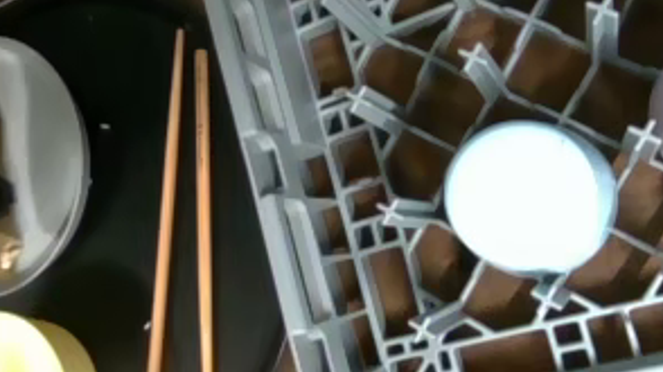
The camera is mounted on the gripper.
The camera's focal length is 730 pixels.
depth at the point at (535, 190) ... 29.1 centimetres
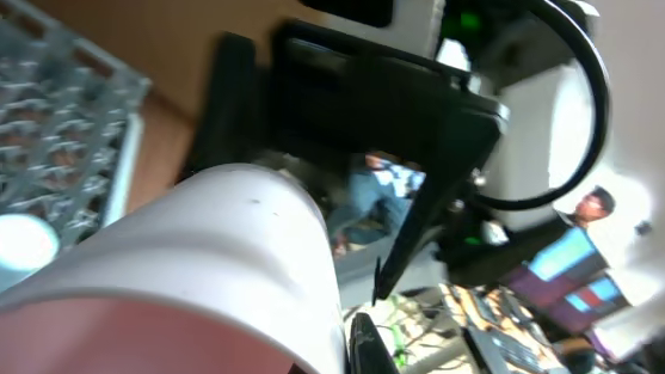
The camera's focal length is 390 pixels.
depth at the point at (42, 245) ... 35.5 centimetres
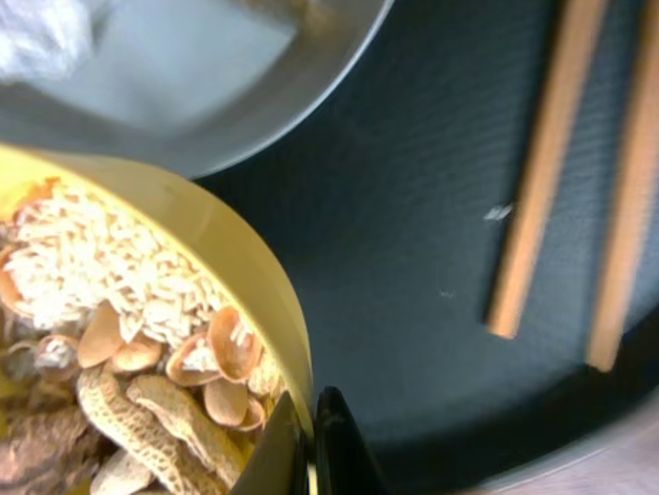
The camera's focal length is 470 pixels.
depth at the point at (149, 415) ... 12.2 centimetres
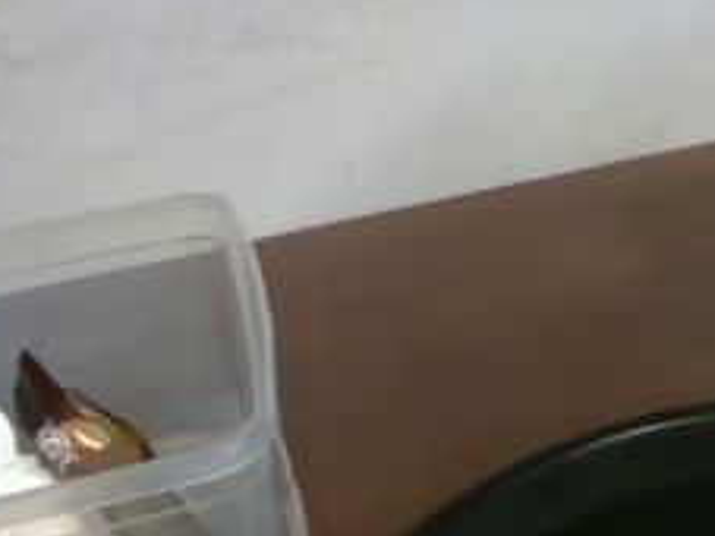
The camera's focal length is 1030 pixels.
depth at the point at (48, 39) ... 57.1 centimetres
